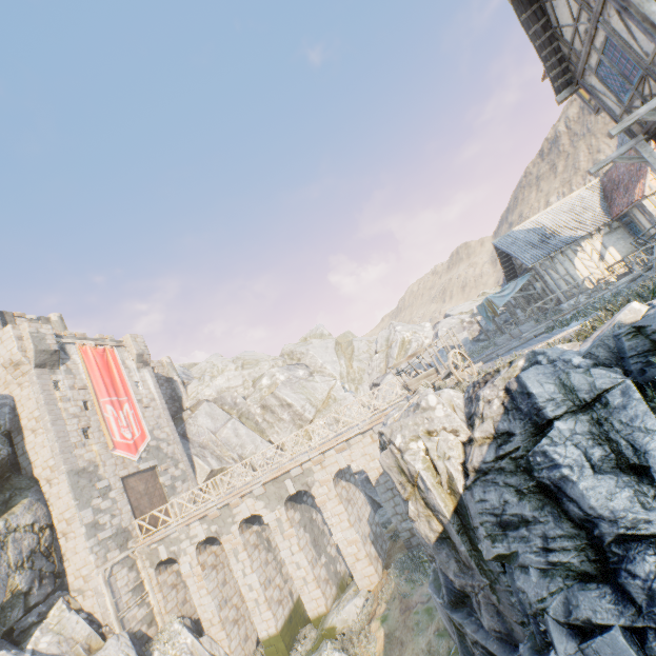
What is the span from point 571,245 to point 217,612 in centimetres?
2946

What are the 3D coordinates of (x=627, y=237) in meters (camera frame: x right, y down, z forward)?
(18.01, -5.44, 20.47)

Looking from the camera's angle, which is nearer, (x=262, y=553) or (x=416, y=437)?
(x=416, y=437)

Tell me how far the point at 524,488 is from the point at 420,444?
239 cm

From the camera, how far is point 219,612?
706 inches

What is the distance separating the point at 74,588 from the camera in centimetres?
1739

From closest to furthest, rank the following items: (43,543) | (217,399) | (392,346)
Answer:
(43,543) → (217,399) → (392,346)

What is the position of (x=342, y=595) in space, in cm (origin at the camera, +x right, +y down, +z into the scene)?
(76, 1385, 1737)

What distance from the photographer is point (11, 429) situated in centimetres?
1867

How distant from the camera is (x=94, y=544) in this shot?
696 inches

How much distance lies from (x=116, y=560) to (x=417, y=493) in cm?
1897

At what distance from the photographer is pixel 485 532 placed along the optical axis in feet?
18.7

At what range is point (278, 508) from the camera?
689 inches

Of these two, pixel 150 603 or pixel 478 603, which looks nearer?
pixel 478 603

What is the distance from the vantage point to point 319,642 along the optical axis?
48.8ft

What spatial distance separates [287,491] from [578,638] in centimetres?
1479

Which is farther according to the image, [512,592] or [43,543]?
[43,543]

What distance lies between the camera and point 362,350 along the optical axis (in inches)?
1652

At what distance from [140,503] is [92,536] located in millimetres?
3633

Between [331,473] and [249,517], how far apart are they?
242 inches

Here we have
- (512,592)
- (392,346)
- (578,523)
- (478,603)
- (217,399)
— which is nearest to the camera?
(578,523)

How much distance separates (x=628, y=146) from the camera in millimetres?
10502

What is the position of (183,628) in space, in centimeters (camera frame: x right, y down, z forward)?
(-749, 1558, 1734)
